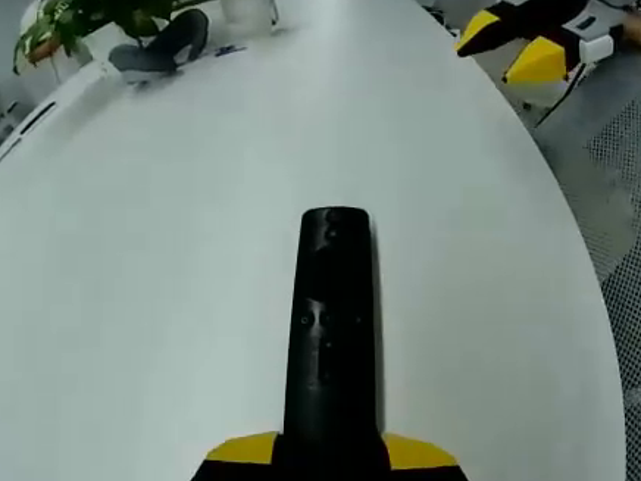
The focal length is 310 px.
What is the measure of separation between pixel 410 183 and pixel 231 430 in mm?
180

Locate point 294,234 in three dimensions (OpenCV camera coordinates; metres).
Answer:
(-0.015, -0.003, 0.180)

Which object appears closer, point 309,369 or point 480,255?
point 309,369

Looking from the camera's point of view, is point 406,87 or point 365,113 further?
point 406,87

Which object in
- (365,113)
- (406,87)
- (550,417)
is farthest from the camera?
(406,87)

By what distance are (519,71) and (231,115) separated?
0.242 meters

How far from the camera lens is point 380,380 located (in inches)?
5.03

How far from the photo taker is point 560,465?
8.7 cm

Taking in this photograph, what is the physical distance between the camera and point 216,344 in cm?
14.3

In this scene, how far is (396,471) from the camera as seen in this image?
70mm

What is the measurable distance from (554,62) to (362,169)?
0.153 m

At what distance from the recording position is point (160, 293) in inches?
6.42

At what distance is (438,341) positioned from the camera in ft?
0.445

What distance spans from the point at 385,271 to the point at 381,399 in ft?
0.218

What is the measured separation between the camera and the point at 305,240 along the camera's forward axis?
145mm

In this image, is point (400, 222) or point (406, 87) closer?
point (400, 222)

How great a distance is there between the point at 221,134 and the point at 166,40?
320 mm

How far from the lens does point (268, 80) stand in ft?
1.037

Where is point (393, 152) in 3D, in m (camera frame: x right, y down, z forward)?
(0.053, -0.066, 0.221)

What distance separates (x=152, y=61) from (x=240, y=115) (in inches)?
8.72

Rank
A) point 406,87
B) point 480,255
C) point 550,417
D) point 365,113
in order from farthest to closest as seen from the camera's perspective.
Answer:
point 406,87, point 365,113, point 480,255, point 550,417

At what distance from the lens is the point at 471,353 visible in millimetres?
130

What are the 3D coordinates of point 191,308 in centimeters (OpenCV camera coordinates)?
(-7.0, 3.5, 15.6)
